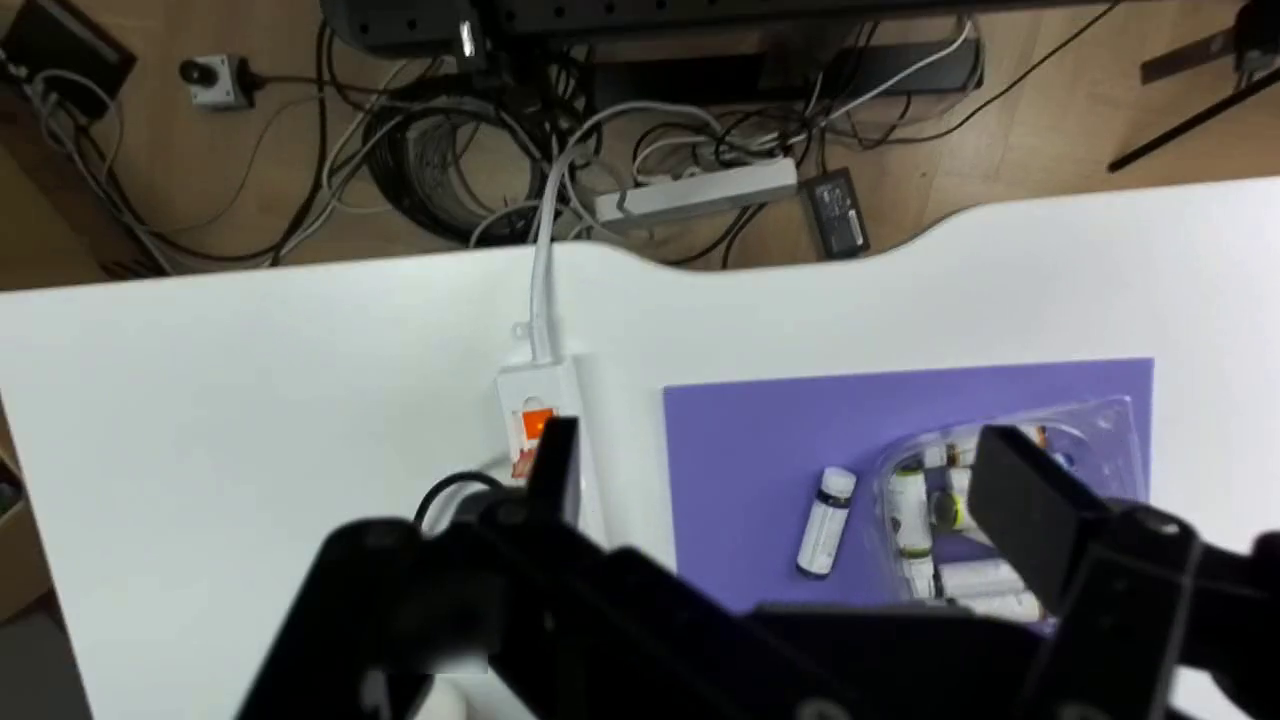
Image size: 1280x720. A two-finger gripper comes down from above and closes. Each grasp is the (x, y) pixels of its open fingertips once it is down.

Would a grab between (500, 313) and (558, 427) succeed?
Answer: Yes

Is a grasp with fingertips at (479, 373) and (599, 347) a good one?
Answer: Yes

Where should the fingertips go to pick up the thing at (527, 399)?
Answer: [[488, 374], [595, 362]]

